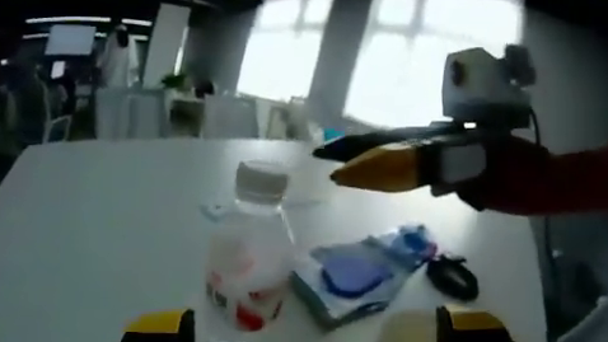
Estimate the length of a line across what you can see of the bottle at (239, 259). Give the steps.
Real size ≈ 5.5 cm
Opposite edges: (209, 255), (291, 267)
Size in pixels = √((291 − 209)² + (267 − 255)²) = 83 px
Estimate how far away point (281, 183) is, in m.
0.156
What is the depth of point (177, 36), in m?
4.305
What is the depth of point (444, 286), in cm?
39.0
